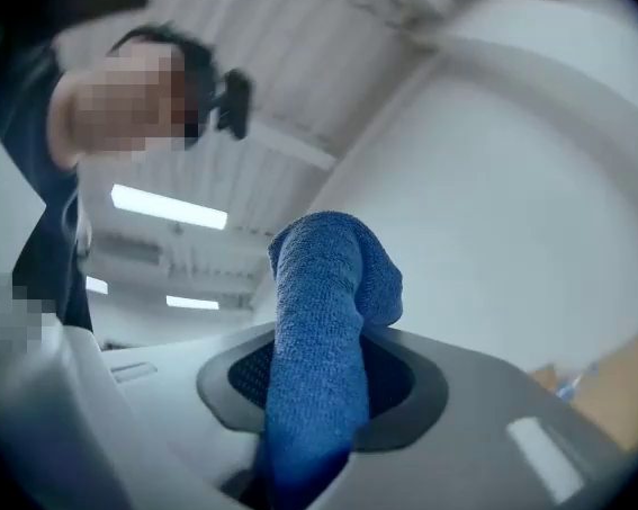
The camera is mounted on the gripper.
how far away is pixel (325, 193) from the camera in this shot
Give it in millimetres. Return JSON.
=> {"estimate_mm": 1529}
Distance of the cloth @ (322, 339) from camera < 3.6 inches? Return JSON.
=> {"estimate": true}
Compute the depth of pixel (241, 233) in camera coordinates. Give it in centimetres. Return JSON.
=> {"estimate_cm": 252.5}
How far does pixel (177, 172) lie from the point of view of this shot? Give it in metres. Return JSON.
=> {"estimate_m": 1.429}
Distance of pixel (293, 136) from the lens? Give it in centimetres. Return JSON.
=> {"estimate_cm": 124.7}
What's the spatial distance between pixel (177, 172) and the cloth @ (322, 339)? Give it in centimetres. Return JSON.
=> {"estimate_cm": 226.9}
